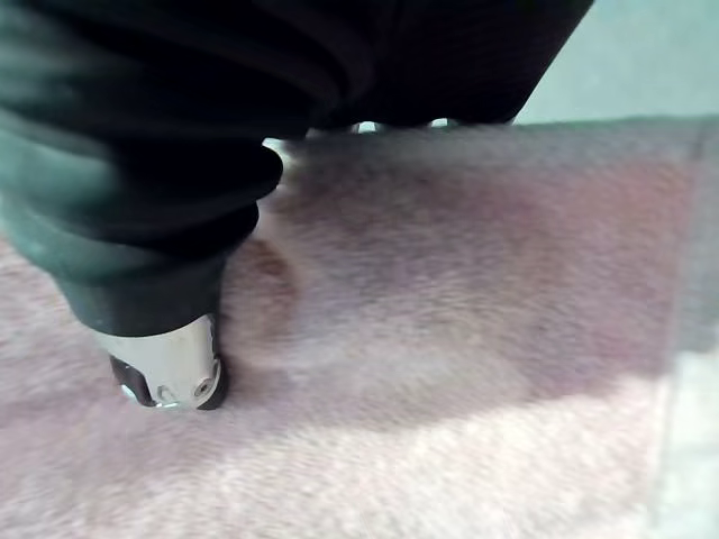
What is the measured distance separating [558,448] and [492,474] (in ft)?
0.071

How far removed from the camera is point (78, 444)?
0.280ft

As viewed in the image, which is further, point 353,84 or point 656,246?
point 656,246

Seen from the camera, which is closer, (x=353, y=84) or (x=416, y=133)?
(x=353, y=84)

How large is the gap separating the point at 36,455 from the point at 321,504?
0.073m

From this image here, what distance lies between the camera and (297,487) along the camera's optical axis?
3.63 inches

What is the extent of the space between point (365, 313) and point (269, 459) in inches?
1.89

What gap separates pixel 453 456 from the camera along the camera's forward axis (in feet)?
0.321

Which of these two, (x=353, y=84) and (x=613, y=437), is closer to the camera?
(x=353, y=84)

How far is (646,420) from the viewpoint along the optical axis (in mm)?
101

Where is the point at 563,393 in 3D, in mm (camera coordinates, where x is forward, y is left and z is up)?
(102, -64, -34)

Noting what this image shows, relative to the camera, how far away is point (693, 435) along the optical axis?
0.099 meters

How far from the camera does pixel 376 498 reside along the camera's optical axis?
0.310ft

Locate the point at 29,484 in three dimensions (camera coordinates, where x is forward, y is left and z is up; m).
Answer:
(0.080, 0.078, -0.049)

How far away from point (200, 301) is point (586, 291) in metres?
0.107

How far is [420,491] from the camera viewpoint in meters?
0.096

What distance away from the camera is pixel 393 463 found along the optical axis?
0.316 ft
